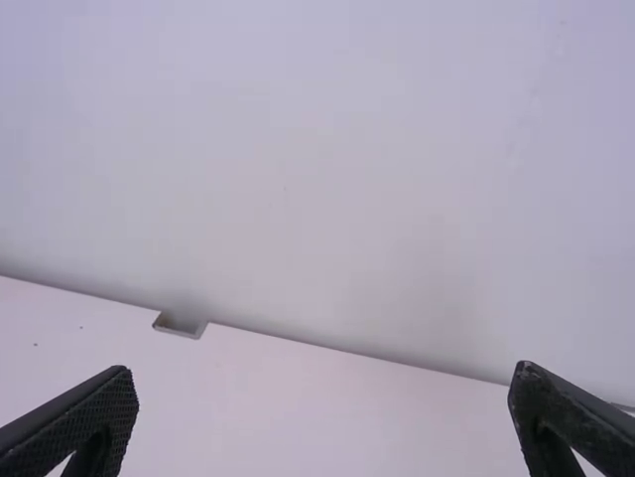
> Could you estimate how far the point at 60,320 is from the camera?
That's 48.6 centimetres.
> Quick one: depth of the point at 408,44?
33.1 centimetres or so.
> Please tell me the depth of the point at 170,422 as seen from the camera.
The camera is 39.5 centimetres from the point at 170,422.
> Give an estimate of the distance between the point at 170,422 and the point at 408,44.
About 42.6 centimetres, straight-line.
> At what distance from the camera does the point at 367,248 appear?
About 43.9 centimetres from the camera.
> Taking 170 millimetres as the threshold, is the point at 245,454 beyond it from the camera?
yes
